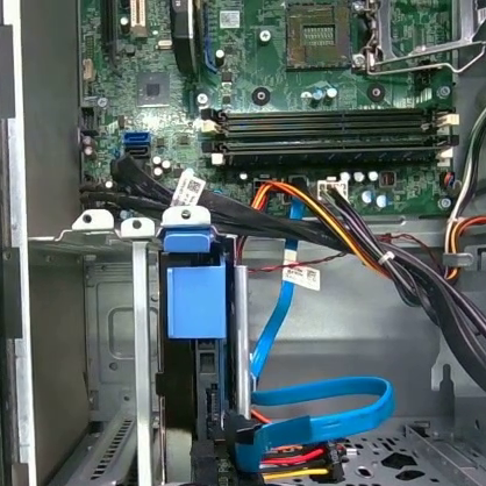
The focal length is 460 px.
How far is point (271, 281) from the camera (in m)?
0.325
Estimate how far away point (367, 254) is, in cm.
24.9
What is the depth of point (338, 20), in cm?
29.9
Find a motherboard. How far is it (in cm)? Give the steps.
Position in the image: (242, 93)
Edges: (80, 108), (451, 108)
Apparent span = 451 - 80 = 371 px
Actual span ≈ 24.1 cm
Distance from the camera = focal length · actual span / apparent span = 460 · 24.1 / 371 = 29.9 cm
